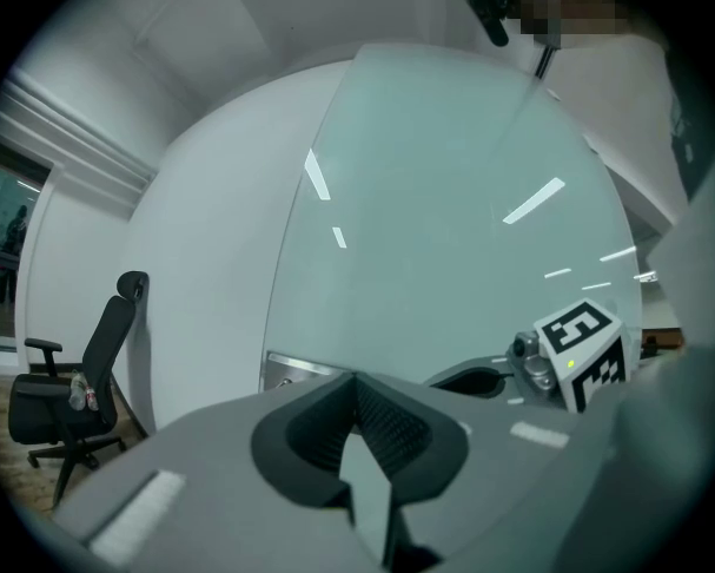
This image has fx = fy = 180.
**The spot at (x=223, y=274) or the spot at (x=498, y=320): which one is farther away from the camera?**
The spot at (x=223, y=274)

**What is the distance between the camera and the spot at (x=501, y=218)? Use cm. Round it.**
~23 cm

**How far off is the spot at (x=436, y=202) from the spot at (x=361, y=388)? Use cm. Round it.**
~27 cm

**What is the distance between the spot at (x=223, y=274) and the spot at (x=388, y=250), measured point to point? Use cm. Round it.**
~32 cm

